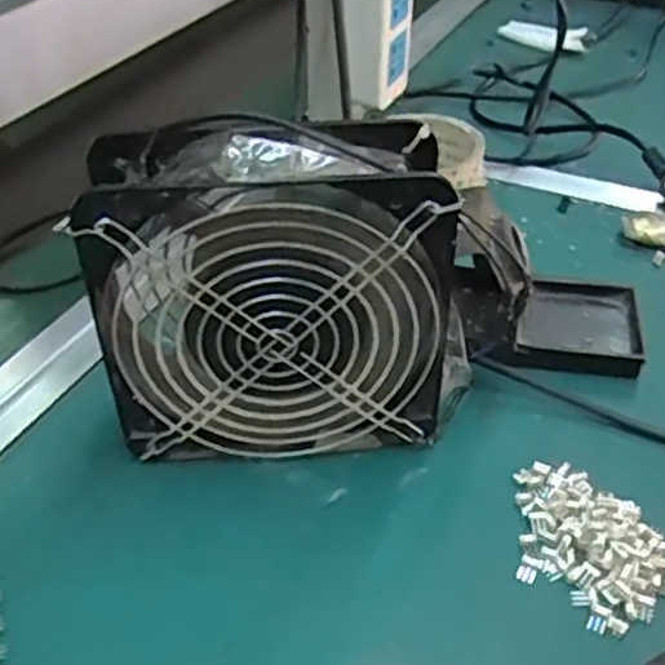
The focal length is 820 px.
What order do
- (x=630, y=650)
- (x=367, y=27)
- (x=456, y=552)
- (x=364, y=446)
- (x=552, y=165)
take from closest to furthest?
(x=630, y=650) → (x=456, y=552) → (x=364, y=446) → (x=367, y=27) → (x=552, y=165)

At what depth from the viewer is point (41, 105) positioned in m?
0.687

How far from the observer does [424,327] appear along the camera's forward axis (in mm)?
352

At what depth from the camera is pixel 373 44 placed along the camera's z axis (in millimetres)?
586

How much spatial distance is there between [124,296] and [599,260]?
0.319 metres

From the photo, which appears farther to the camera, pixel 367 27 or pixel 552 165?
pixel 552 165

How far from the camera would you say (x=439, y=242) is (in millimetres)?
328

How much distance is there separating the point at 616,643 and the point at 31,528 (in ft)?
0.839

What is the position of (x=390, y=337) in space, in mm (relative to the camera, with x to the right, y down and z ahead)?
(25, 2, 353)

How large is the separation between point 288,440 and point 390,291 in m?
0.097

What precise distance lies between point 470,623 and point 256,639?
0.286 ft

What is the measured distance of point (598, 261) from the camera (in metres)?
0.521

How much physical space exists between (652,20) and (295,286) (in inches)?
30.68

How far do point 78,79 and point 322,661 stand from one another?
0.567m

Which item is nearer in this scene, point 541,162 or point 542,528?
point 542,528

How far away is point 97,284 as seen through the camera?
1.095ft

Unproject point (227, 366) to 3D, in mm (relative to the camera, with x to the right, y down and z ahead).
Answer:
(-46, 15, 358)

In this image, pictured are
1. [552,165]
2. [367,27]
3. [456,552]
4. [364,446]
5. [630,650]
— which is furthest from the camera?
[552,165]

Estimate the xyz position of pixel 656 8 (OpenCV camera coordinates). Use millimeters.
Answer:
(374, -374, 944)

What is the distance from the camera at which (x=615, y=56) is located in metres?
0.841

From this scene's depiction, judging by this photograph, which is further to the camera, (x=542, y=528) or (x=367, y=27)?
(x=367, y=27)

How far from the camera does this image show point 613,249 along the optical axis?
53.8cm

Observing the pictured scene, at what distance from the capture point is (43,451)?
1.336ft
